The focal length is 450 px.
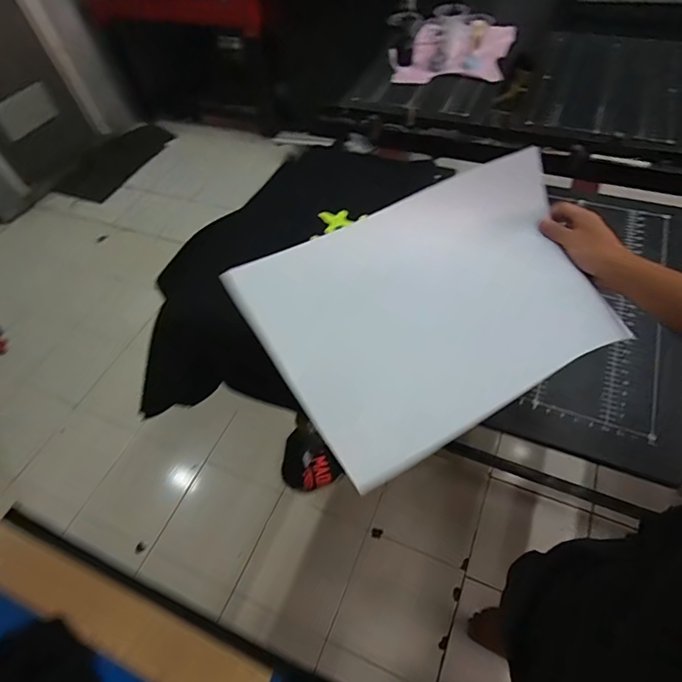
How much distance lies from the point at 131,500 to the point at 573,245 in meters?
1.782

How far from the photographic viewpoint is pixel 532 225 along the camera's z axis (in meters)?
0.606

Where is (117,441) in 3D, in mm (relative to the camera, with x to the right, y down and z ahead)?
(-900, 404, 1886)

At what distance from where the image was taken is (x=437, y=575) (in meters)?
1.394

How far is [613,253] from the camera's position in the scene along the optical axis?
54.1 centimetres

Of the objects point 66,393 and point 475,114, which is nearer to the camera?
point 475,114

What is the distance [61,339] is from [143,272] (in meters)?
0.504

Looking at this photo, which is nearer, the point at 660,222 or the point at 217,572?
the point at 660,222

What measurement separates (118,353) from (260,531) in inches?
43.78

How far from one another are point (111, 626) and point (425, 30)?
5.457 ft

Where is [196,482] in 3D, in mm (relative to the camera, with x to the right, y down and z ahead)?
(-495, 487, 1599)

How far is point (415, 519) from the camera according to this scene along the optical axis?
146.4 centimetres

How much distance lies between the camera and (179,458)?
1.919m

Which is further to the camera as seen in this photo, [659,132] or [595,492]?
[659,132]

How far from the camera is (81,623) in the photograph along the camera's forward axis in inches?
18.19

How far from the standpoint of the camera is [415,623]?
1.341m

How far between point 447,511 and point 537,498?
295 millimetres

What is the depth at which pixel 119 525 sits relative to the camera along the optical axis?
5.600 feet

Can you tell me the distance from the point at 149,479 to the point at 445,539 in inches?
45.92

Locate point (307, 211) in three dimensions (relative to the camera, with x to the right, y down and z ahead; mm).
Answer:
(-85, -334, 1163)

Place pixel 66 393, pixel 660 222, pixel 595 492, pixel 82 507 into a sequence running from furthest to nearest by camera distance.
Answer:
pixel 66 393, pixel 82 507, pixel 595 492, pixel 660 222

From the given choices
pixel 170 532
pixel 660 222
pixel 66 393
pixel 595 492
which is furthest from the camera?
pixel 66 393

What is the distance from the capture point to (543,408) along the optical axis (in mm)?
682
